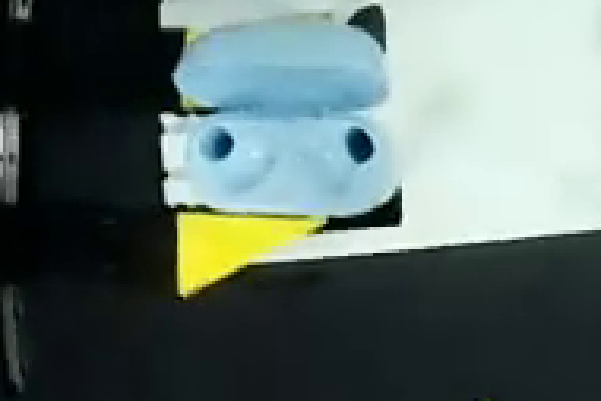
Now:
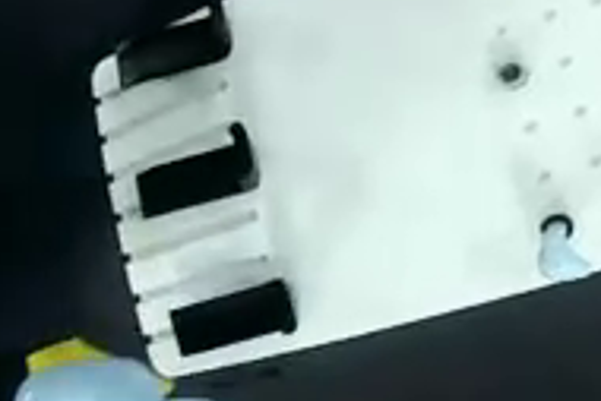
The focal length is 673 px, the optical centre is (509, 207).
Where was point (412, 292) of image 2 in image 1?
[493, 211]
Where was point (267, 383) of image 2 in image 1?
[307, 284]
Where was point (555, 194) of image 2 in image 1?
out of view
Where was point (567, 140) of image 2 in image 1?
out of view
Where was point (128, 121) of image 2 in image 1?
out of view
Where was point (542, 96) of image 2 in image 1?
out of view
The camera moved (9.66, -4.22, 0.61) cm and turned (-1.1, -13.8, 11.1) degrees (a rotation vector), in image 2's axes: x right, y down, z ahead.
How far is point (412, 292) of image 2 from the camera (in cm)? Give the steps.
Same point in image 1: (493, 211)
Lens distortion: small
Without the rotation = (493, 211) rotated by (1.1, 13.8, -11.1) degrees = (656, 185)
Shift in x = 656 − 412 = 244 px
Pixels from centre = 656 − 509 = 147 px
Depth = (focal length × move right − pixels from centre × move ahead) ÷ shift = (673 × 9.66 − 147 × 0.61) ÷ 244 = (6501.18 − 89.67) ÷ 244 = 6411.51 ÷ 244 = 26.3 cm
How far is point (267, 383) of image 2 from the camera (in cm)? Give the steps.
Same point in image 1: (307, 284)
Lens distortion: too large to triangulate
Depth by eye ≈ 27.7 cm
